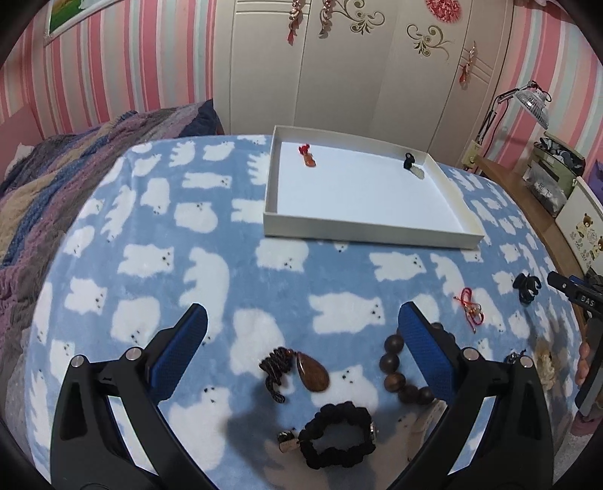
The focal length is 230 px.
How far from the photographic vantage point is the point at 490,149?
1.037m

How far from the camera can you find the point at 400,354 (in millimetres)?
191

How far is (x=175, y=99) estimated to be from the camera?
1.291 m

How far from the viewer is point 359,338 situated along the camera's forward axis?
0.200 m

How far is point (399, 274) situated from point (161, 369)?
253 mm

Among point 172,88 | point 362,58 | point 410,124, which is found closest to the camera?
point 362,58

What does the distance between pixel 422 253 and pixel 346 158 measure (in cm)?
22.2

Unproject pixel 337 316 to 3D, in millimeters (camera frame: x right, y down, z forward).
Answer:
(34, 72, 212)

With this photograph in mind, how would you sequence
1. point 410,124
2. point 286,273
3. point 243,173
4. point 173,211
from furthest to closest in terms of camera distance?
1. point 410,124
2. point 243,173
3. point 173,211
4. point 286,273

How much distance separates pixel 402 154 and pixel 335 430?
477mm

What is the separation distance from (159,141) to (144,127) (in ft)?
2.702

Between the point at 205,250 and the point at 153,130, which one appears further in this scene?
the point at 153,130

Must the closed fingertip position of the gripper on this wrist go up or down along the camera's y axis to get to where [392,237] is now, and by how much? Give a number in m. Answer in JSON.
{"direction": "up", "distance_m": 0.039}

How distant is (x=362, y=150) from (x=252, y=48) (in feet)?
2.580

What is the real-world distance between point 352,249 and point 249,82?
0.975 metres

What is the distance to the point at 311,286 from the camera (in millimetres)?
230

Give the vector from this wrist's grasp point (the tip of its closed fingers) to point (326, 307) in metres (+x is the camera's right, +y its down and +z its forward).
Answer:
(0.025, 0.029, 0.086)

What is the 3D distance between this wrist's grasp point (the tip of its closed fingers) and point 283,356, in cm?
7.2

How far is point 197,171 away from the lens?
321mm

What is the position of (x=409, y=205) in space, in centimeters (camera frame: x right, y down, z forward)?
(17.5, -5.7, 34.3)

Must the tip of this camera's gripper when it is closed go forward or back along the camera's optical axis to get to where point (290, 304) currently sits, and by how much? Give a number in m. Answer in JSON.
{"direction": "forward", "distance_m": 0.083}

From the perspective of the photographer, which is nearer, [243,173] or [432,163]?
[243,173]

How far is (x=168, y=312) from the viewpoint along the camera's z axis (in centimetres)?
18.5

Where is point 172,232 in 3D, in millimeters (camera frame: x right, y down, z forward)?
(-152, -10, 244)

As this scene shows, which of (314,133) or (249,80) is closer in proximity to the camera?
(314,133)

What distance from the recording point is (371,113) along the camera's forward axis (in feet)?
3.347

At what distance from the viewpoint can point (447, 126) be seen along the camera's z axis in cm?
104.1
